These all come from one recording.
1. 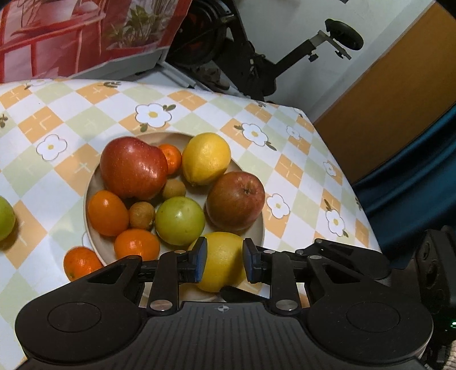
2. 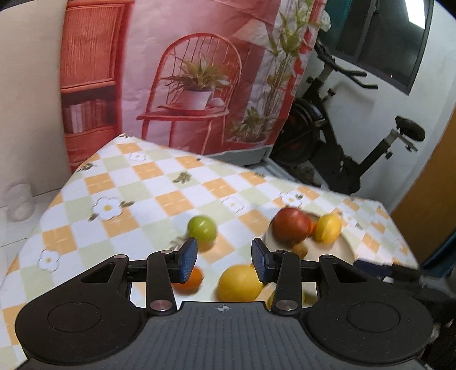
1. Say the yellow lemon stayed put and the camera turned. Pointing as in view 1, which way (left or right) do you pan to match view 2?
Left.
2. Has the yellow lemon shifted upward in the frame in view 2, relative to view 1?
No.
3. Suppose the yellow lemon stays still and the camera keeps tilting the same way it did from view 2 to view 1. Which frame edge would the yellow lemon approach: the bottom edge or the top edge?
The top edge.
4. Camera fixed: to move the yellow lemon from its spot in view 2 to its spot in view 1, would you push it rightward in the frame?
No.
